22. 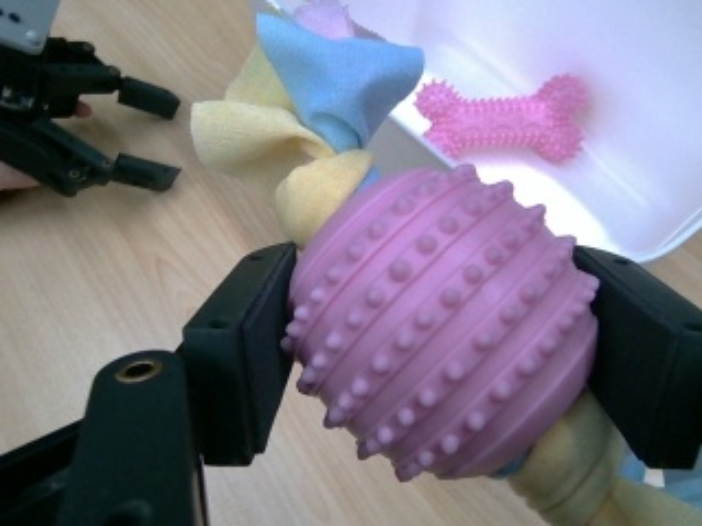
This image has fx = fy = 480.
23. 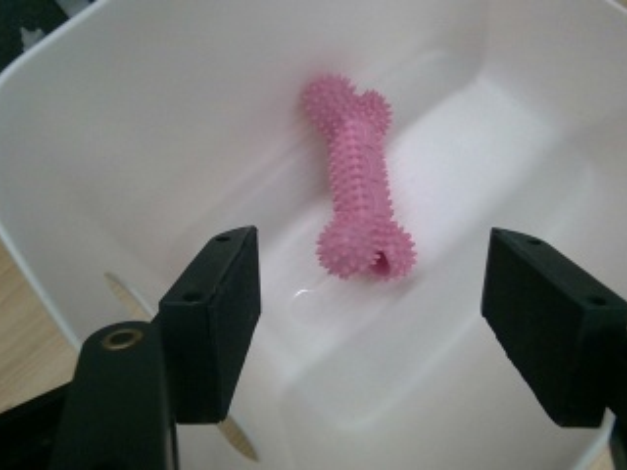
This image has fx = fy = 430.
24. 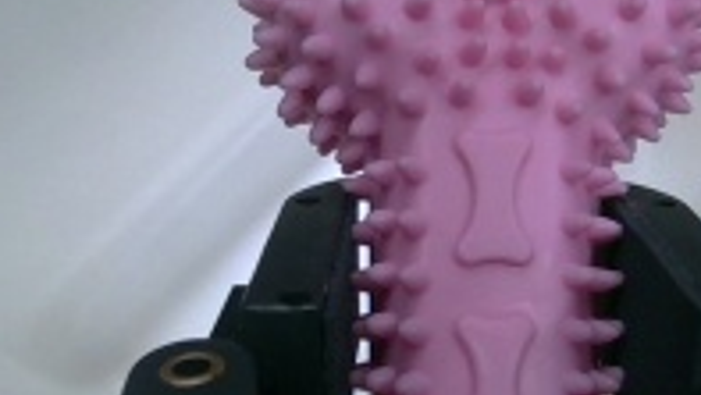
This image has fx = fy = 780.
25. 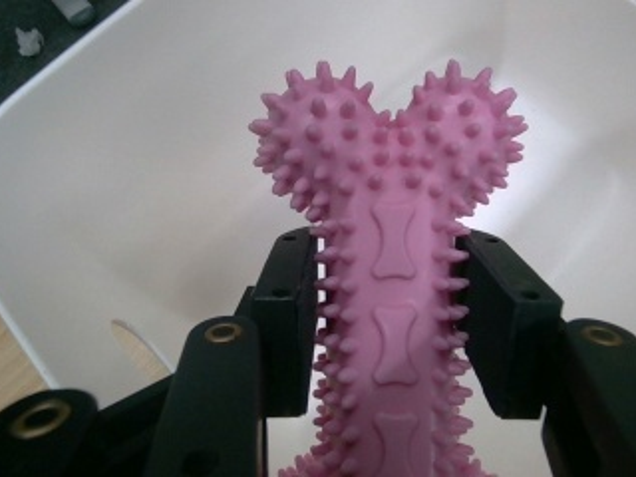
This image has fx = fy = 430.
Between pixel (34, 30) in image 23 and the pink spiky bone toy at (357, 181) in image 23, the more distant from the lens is pixel (34, 30) in image 23.
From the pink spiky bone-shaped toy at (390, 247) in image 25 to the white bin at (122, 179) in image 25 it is 0.128m.
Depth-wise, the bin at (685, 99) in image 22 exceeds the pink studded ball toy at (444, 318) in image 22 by 0.184m.
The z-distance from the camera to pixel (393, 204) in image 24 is 0.078m.
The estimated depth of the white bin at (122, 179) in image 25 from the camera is 0.167m.
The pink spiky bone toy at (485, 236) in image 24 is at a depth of 0.075m.
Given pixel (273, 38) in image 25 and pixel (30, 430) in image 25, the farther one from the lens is pixel (273, 38) in image 25.
